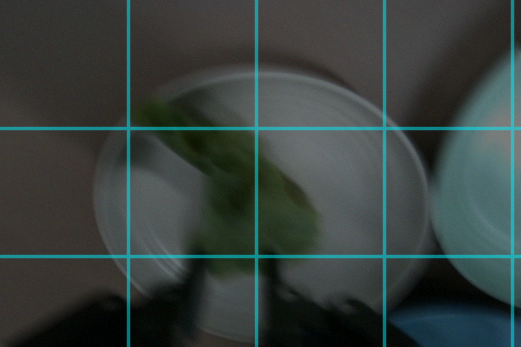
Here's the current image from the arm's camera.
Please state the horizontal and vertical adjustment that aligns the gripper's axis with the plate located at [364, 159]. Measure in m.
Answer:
0.072 m right, 0.057 m up
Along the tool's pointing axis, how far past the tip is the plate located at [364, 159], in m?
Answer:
roughly 0.028 m
